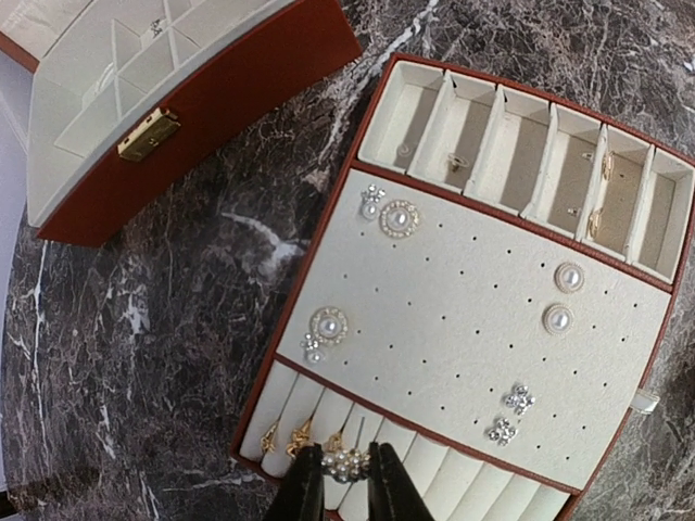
What depth does the camera see pixel (x=61, y=382) at?
I'd say 25.2 cm.

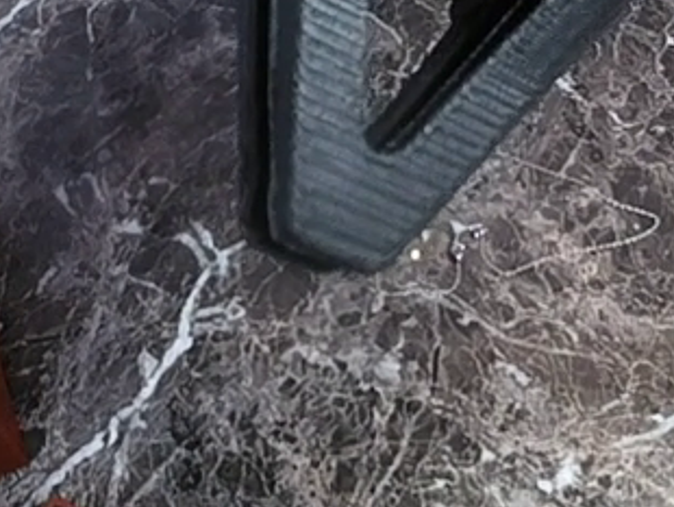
What depth does the camera see pixel (x=522, y=229) at?
I'd say 33.4 cm.

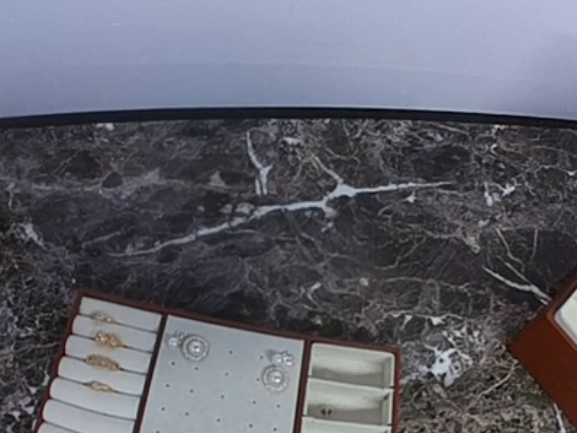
What depth does the camera see pixel (x=302, y=329) at?
I'd say 33.4 cm.

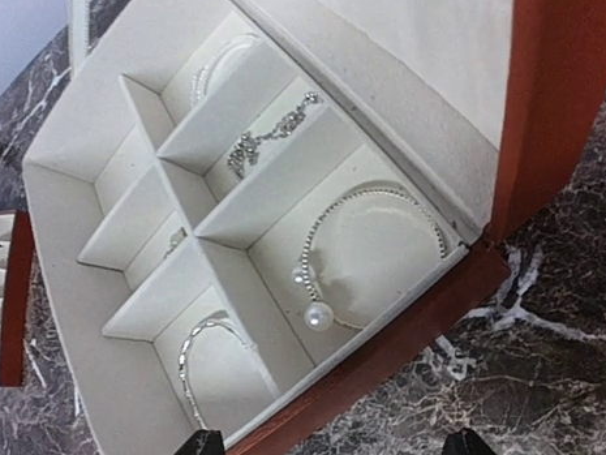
What depth does the camera see pixel (x=313, y=227) at?
I'd say 19.5 cm.

